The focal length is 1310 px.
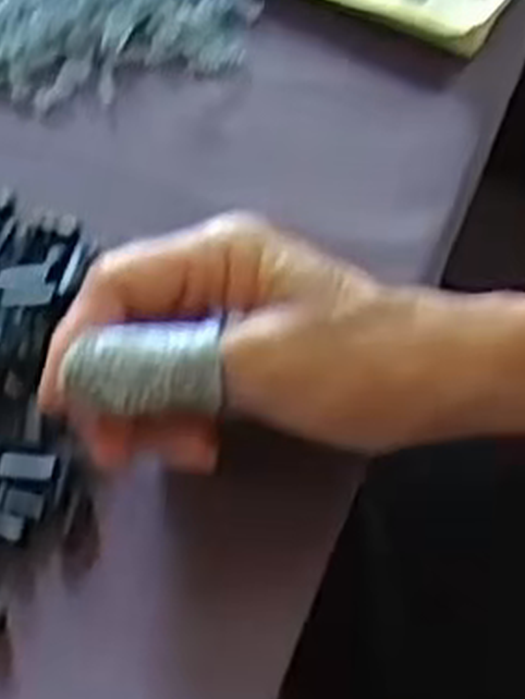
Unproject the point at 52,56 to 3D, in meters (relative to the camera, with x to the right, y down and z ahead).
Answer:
(-0.085, -0.120, 0.540)

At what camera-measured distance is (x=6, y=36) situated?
54.1 centimetres

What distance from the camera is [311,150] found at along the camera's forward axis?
49.4 cm

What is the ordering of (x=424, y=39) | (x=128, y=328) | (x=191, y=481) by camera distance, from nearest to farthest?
(x=128, y=328)
(x=191, y=481)
(x=424, y=39)

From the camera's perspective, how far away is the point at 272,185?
489 millimetres

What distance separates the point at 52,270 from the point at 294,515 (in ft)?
0.428

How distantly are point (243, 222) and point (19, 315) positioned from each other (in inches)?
4.38

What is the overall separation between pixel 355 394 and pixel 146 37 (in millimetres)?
230

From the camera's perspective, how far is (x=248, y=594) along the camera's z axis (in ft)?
1.332

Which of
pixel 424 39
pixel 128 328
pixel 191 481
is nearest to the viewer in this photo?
pixel 128 328

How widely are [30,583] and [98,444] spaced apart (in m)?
0.062

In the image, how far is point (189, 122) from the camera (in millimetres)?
507

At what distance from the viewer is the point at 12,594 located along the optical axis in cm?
40.7

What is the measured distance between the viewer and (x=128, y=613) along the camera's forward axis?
0.401 metres

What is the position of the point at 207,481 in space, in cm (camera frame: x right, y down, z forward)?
(-1.7, 4.1, 41.0)

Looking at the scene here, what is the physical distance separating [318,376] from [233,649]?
0.093m

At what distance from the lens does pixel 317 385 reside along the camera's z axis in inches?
14.48

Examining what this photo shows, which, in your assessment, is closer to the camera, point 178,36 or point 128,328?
point 128,328

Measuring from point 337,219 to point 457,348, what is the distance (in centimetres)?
11.8

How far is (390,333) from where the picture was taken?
373 millimetres

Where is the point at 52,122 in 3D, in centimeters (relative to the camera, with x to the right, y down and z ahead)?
(-8.3, -9.0, 52.2)

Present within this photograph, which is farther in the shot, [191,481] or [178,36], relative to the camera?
[178,36]
